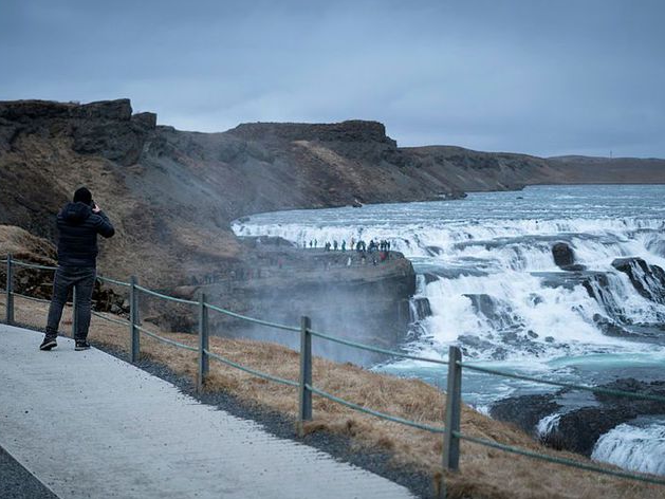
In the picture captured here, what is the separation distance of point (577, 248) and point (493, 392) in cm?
2393

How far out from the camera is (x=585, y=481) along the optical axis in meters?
8.17

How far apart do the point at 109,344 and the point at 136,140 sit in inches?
1886

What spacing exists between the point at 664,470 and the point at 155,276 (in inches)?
1053

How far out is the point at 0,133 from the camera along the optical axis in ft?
171

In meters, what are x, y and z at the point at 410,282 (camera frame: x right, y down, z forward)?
(3.10, 1.32, 34.66)

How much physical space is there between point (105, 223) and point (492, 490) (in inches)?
263

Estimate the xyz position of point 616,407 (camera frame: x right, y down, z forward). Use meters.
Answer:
(5.82, 3.24, 18.02)

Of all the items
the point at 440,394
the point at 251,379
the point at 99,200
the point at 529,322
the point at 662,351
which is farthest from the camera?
the point at 99,200

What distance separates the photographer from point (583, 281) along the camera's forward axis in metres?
35.6

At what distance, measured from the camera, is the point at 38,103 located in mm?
57997

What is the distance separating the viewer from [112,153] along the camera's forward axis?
185ft

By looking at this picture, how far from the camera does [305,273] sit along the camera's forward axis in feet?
109

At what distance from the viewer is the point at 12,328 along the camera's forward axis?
45.8 ft

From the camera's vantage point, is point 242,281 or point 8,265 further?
point 242,281

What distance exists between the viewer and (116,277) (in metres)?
37.2

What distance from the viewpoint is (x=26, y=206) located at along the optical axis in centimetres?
4283

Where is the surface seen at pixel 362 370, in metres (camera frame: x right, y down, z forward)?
(0.50, 2.05, 14.78)

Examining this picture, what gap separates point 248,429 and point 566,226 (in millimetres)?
47563

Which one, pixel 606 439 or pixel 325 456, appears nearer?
pixel 325 456

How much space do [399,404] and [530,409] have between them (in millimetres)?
8001

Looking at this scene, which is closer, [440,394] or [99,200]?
[440,394]

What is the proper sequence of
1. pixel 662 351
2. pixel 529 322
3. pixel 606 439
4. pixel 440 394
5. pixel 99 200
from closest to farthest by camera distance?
pixel 440 394
pixel 606 439
pixel 662 351
pixel 529 322
pixel 99 200
